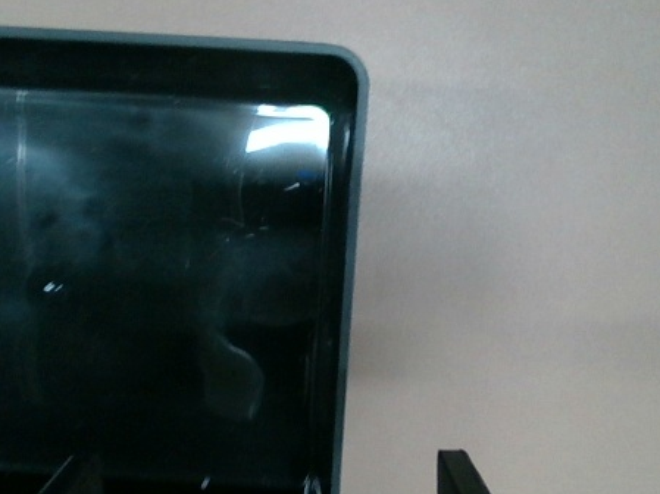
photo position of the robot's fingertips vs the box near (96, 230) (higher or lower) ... Lower.
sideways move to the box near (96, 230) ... Left 106 millimetres.
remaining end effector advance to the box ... 162 millimetres.
